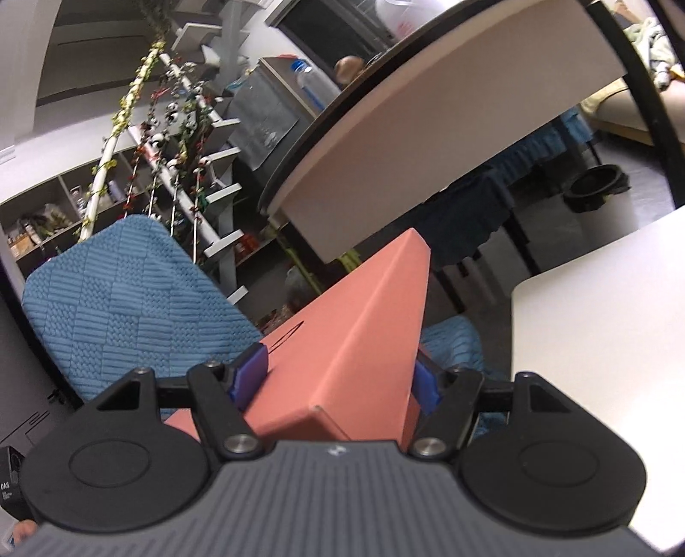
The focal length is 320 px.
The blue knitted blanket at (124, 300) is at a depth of 48.3 cm.
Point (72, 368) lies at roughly 36.1 cm from the camera.
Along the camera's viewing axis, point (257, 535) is 3.4 cm out.
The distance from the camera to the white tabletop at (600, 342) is 20.9 cm.
